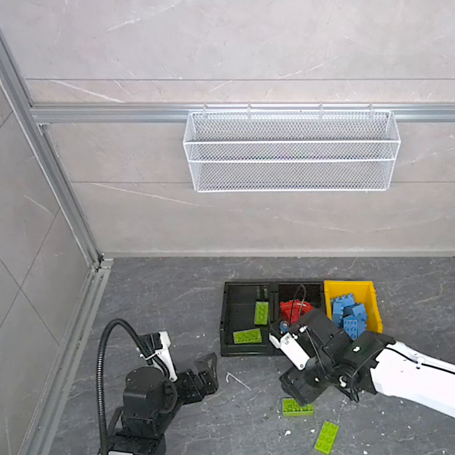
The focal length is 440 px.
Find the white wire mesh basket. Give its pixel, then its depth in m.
(237, 159), 1.025 m
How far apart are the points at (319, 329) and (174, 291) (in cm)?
59.7
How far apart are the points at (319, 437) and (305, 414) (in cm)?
5.8
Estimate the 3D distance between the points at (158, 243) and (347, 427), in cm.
71.8
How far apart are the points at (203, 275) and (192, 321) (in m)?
0.152
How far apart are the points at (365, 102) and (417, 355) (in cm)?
60.3
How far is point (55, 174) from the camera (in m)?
1.028
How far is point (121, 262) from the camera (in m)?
1.228
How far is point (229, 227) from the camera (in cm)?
118.9
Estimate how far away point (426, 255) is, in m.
1.232
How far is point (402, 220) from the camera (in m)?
1.181
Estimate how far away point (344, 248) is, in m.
1.253
